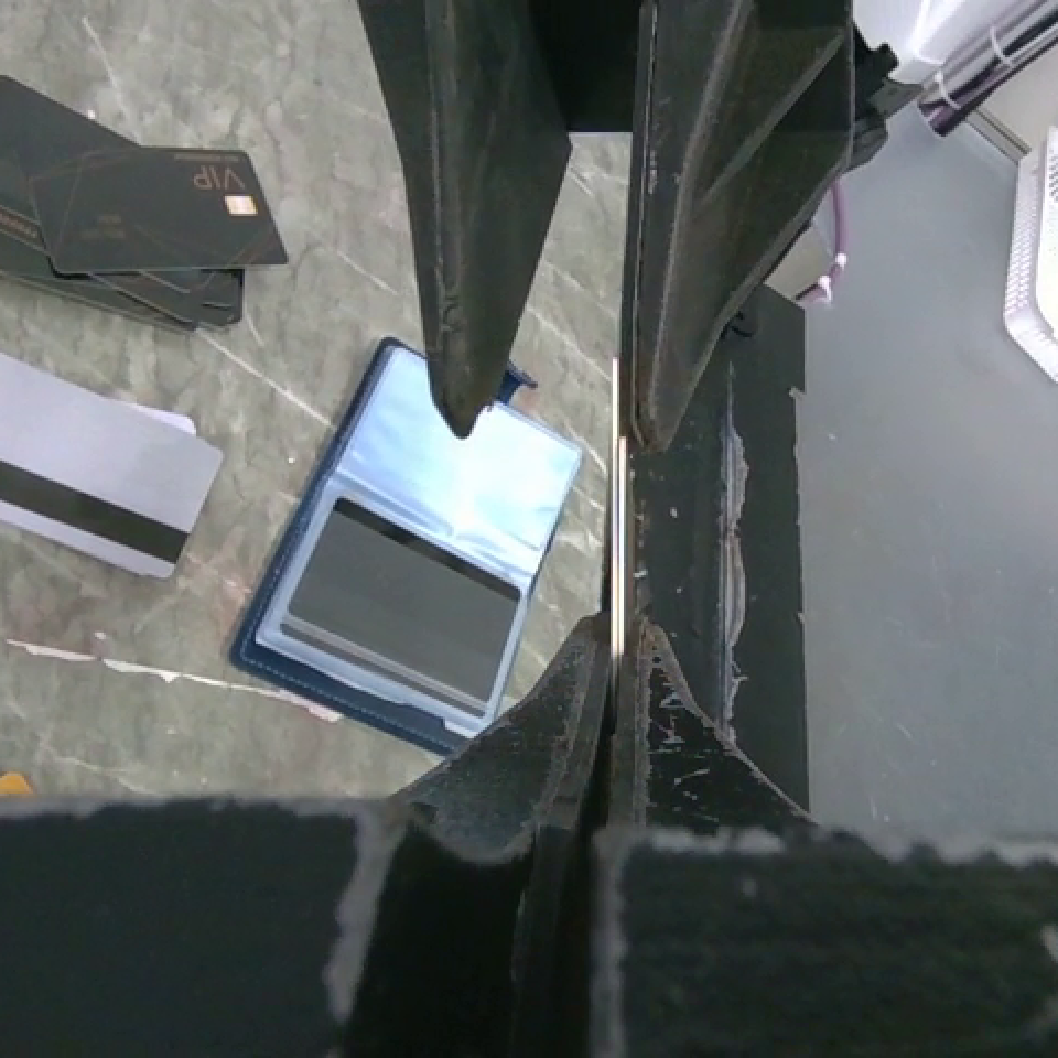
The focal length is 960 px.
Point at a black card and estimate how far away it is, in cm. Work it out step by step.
Pixel: (150, 208)
Edges: (39, 213), (270, 205)
Size in pixels = √((270 - 39)² + (213 - 205)²) = 231 px
Actual size ≈ 8.4 cm
Depth = focal length · actual size / size in pixels = 960 · 8.4 / 231 = 34.9 cm
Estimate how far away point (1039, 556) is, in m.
0.697
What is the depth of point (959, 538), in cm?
64.1
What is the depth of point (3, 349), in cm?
32.4
